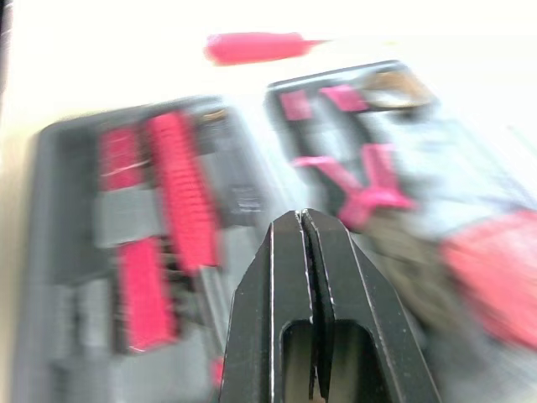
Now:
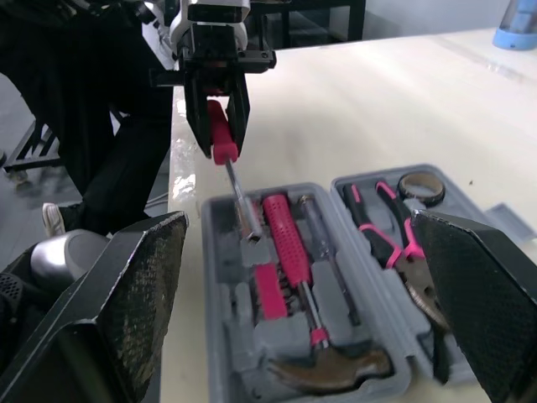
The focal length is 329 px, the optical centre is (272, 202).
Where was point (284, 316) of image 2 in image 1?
[165, 341]
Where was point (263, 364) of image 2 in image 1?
out of view
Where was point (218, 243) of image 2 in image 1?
[63, 204]
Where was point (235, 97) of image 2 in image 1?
out of view
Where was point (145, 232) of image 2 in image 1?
on the gripper
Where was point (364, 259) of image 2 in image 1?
hidden
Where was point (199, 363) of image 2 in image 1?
out of view
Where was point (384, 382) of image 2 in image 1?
out of view
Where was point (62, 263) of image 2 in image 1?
out of view
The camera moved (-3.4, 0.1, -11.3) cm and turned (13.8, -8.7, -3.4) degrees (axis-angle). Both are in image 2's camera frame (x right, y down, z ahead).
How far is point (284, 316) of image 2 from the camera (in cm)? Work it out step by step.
Match in image 1: (165, 341)
Lens distortion: small
With the camera's turn undone = (165, 341) rotated by (-13.8, 8.7, 3.4) degrees = (196, 432)
Disparity in y = 432 - 316 = 116 px
Pixels from centre = 432 - 202 = 230 px
Depth = (focal length · move down - pixels from centre · move ahead) / disparity = (329 · 0.1 - 230 · (-11.3)) / 116 = (32.9 - (-2599)) / 116 = 2631.9 / 116 = 22.7 cm
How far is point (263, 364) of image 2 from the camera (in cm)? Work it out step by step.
Match in image 1: out of view, so can't triangulate
Depth ≈ 21.0 cm
